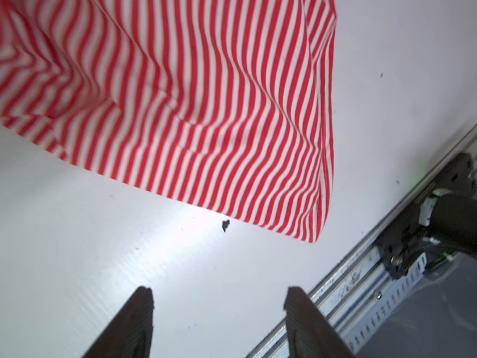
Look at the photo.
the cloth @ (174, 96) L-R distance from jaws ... 3.6 cm to the left.
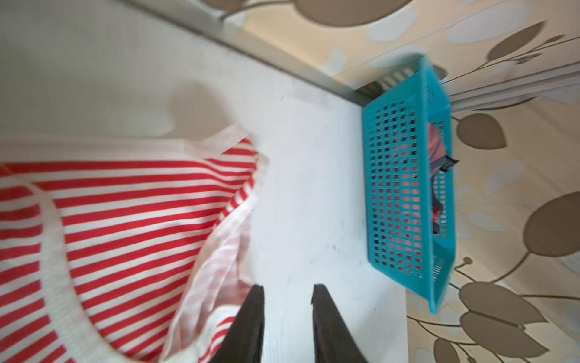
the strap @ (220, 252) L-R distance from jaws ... 5.8 cm to the left.
